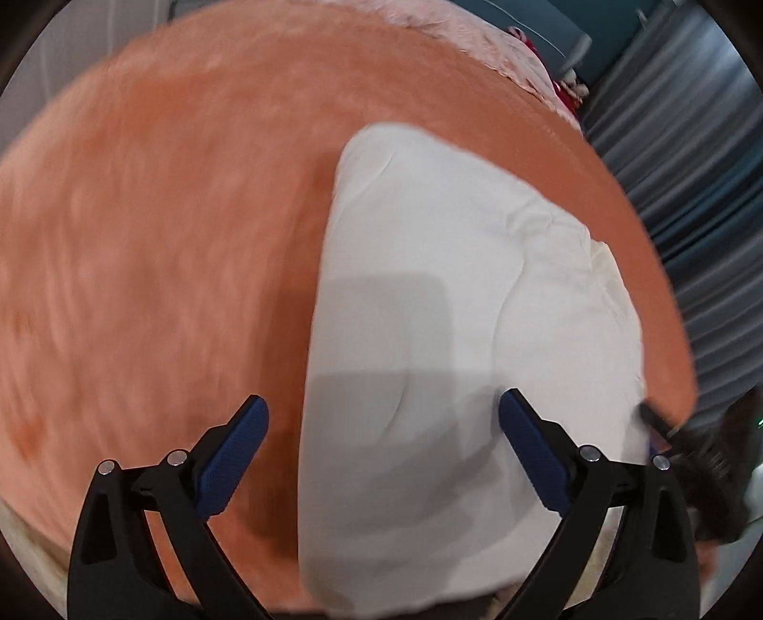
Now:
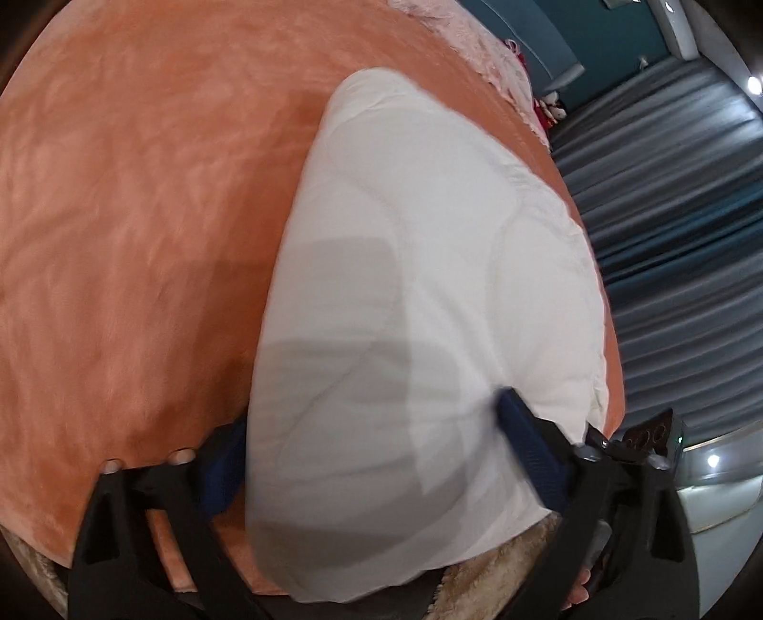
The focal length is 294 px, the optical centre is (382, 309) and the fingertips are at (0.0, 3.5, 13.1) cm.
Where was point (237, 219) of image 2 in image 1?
[273, 310]
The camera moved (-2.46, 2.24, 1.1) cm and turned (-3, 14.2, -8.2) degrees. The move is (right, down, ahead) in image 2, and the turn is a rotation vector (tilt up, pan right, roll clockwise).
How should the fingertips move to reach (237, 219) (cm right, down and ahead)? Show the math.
In image 1: (273, 310)
Lens distortion: too large to triangulate
Estimated depth ≈ 11.6 cm
Right of the camera ≈ -6.5 cm
Down from the camera ≈ -4.0 cm
From the fingertips = (right, down, depth) - fingertips = (-6.5, -4.0, 11.6) - (0.0, 3.5, 13.1) = (-6.5, -7.5, -1.5) cm
If I closed now, would that point be between the fingertips? no
